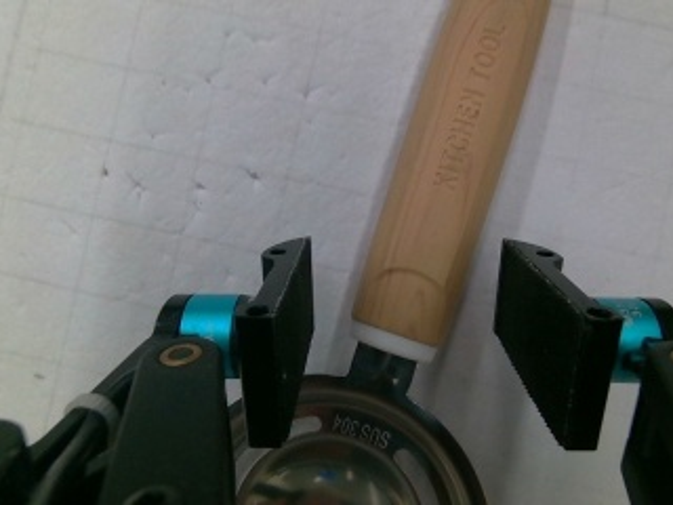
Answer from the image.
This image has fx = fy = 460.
Which one is farther, camera-wise: the pale wooden handle at (453, 167) or the white gridded paper sheet at (106, 158)?

the white gridded paper sheet

Give me the depth of the shiny steel bowl at (348, 474). Say it as you would aloud.

eleven centimetres

Find the depth of the surface at (70, 253). Say it as you would aloud.

twelve centimetres

Camera-to-surface at (156, 213) range? Say it as you would aloud.

twelve centimetres

Given the surface at (394, 112) and the surface at (379, 341), return the one closer to the camera.

the surface at (379, 341)

